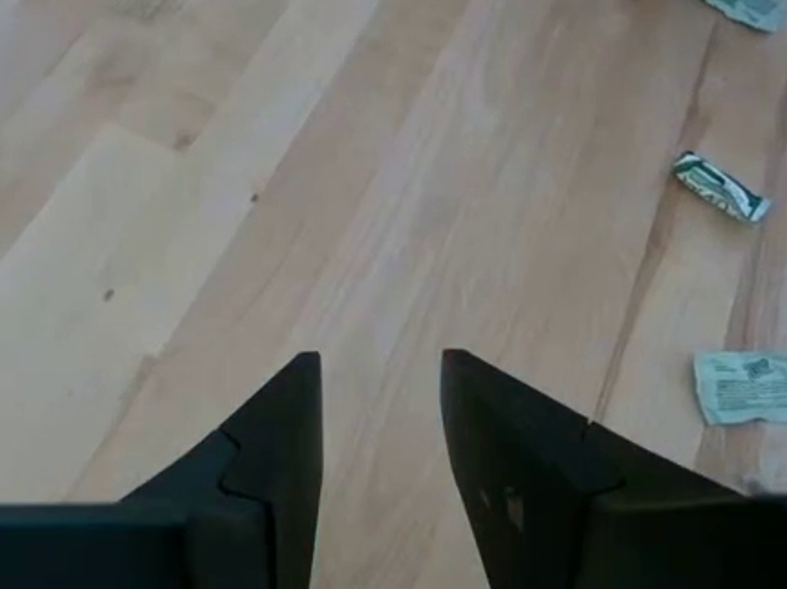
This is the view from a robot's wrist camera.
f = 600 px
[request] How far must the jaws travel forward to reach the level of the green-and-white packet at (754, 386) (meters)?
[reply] 0.140 m.
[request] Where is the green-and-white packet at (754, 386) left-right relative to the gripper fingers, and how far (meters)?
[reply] Right by 0.189 m.
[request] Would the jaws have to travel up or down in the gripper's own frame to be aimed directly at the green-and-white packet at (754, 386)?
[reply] Down.
